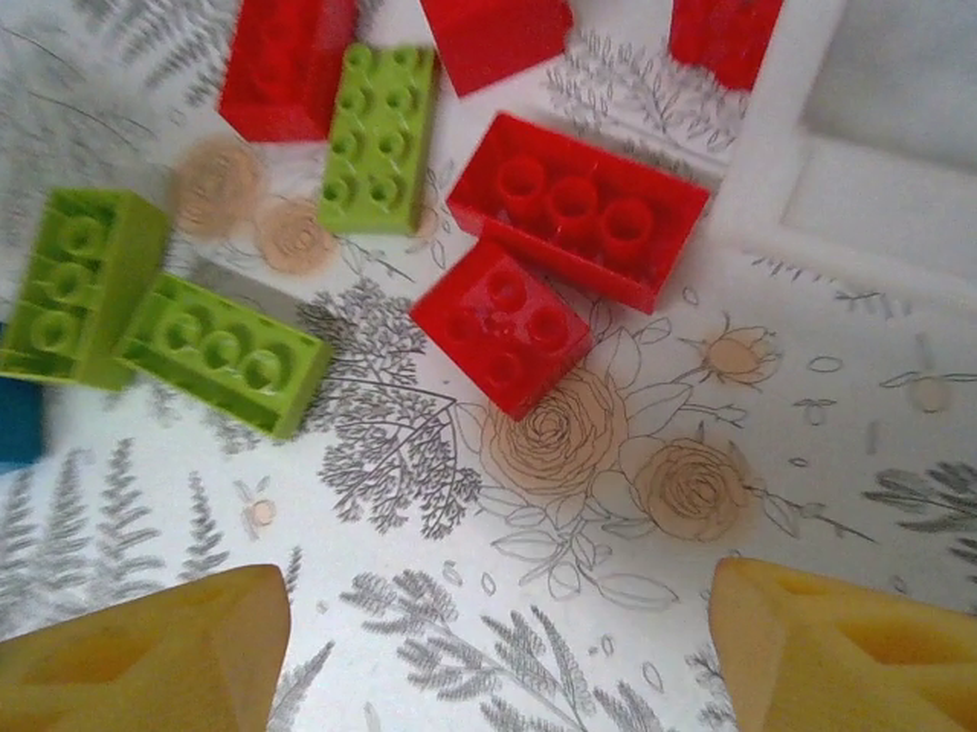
How much more must the gripper move forward for its fingers to be level with the green lego at (388, 87) in cm? Tell me briefly.
Roughly 14.4 centimetres.
Compared with the jaws, is the blue lego at (22, 404) on the left or the right? Tell me briefly.
Left, I think.
By how much should the gripper move forward to bring its tips level with the blue lego at (22, 404) in cm? Tell me briefly.
The blue lego at (22, 404): 10.2 centimetres.
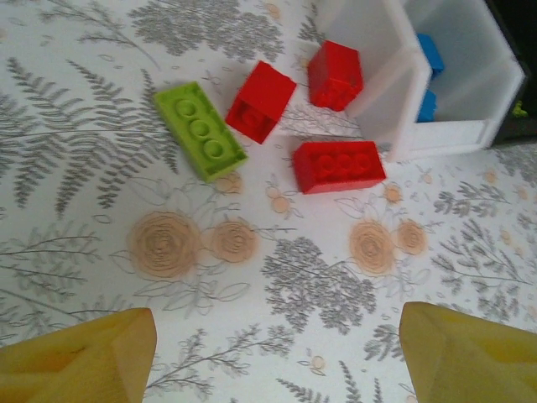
How much more must the gripper move forward for its fingers to be level with the red lego at (263, 96) in cm? Tell me briefly.
Roughly 15.1 centimetres.
Compared with the jaws, is the lime green lego at (189, 113) on the left or the right? Tell me briefly.
Left, I think.
By how much should the gripper move forward to bring its tips level with the lime green lego at (189, 113) in cm? Tell me briefly.
The lime green lego at (189, 113): 14.5 centimetres.
